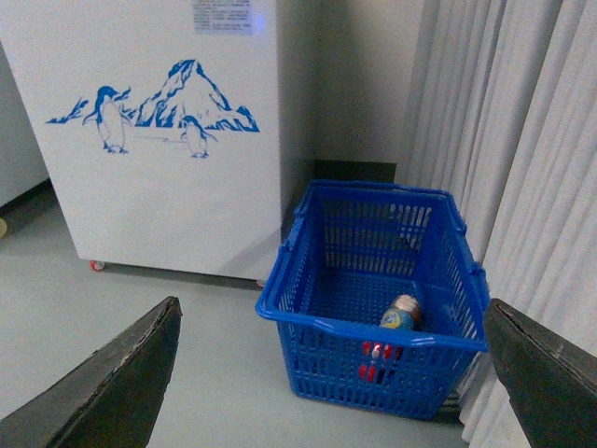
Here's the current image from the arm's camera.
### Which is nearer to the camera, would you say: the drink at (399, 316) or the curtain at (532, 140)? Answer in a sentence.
Between the drink at (399, 316) and the curtain at (532, 140), the lens is nearest to the curtain.

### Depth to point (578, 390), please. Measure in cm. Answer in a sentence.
From the lens, point (578, 390) is about 7.0 centimeters away.

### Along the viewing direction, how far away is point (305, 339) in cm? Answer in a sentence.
The distance from the camera to point (305, 339) is 58.9 centimeters.

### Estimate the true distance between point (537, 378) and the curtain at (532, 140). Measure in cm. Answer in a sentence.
Point (537, 378) and the curtain at (532, 140) sit about 46.5 centimeters from each other.

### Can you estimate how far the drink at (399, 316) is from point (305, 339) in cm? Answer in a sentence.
The distance of point (305, 339) from the drink at (399, 316) is about 23.7 centimeters.

